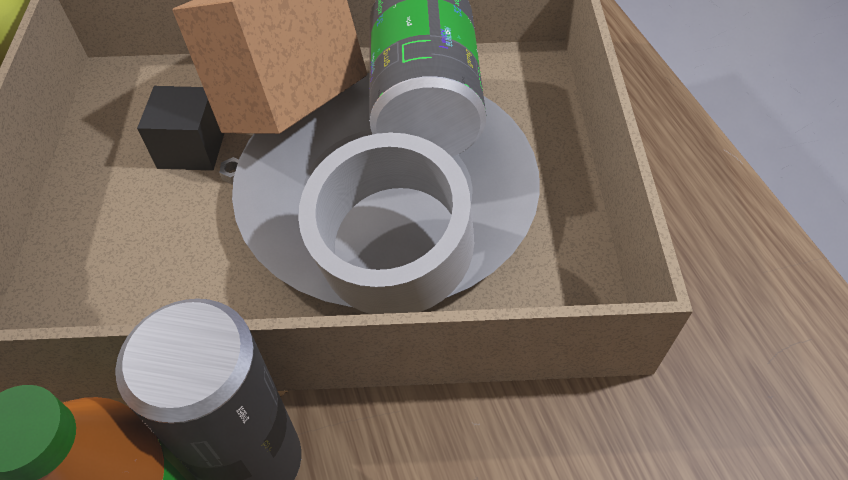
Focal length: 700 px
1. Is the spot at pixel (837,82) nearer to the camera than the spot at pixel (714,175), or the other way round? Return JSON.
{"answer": "spot at pixel (714,175)"}
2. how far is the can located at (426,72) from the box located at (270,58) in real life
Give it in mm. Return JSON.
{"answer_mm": 98}
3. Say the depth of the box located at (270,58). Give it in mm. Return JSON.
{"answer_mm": 431}
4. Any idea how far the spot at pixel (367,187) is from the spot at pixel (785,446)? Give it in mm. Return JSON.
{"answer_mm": 279}
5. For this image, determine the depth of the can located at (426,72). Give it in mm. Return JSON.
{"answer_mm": 418}
